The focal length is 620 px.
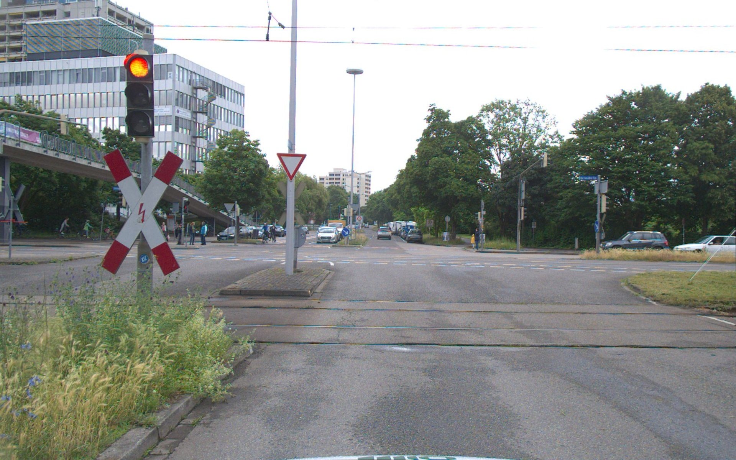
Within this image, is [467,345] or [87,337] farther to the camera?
[467,345]

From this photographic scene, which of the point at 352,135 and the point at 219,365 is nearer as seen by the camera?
the point at 219,365

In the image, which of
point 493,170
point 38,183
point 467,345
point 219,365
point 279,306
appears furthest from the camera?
point 493,170

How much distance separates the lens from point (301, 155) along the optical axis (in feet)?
56.8

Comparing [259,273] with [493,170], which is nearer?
[259,273]

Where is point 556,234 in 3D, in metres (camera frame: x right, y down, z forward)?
(17.83, 0.72, 60.35)

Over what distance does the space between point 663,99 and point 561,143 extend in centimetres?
930

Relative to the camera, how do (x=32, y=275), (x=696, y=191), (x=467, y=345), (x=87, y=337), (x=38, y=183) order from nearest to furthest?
(x=87, y=337) < (x=467, y=345) < (x=32, y=275) < (x=38, y=183) < (x=696, y=191)

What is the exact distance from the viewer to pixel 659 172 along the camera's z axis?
51687 mm

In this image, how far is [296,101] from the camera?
17.4m

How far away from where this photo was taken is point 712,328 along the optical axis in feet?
33.3

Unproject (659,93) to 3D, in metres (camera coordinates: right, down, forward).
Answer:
(25.12, -11.16, 54.55)

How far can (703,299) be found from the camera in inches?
562

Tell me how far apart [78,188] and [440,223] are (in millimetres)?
41256

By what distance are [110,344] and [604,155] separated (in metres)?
53.4

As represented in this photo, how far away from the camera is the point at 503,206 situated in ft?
202

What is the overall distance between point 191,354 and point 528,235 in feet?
197

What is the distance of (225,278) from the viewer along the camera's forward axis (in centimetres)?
1664

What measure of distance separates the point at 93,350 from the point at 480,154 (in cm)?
6272

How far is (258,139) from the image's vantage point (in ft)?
169

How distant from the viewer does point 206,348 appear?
5.89 meters

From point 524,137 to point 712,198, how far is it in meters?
18.8

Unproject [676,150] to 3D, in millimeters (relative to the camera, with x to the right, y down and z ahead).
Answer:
(28782, -6914, 58905)
